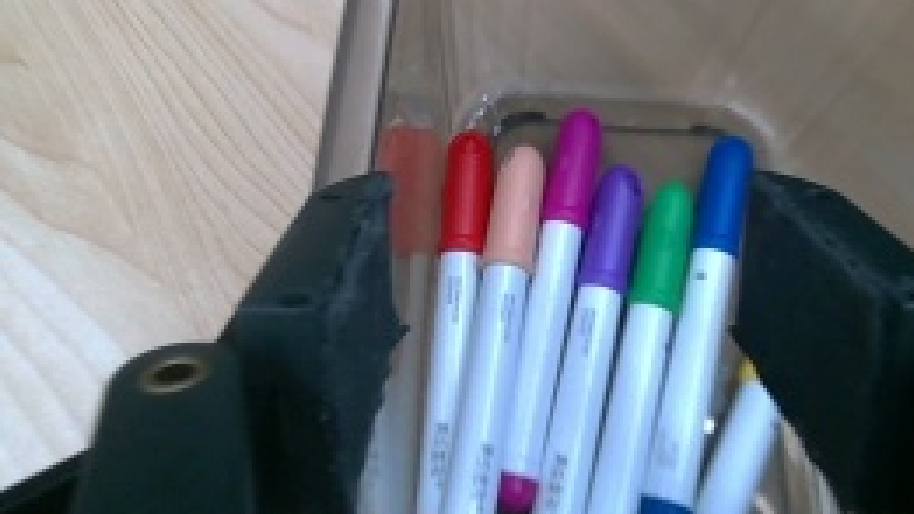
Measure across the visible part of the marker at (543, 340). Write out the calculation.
Actual size ≈ 13.5 cm
Opposite edges: (514, 513), (583, 109)
Size in pixels = √((583 − 514)² + (513 − 109)²) = 410 px
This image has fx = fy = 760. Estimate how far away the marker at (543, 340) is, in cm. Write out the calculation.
Depth = focal length × actual size / size in pixels = 760 × 13.5 / 410 = 25.0 cm
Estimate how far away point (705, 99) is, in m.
0.298
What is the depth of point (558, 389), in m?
0.232
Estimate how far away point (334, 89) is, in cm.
14.5
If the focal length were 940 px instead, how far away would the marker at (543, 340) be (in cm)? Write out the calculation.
Depth = focal length × actual size / size in pixels = 940 × 13.5 / 410 = 31.0 cm
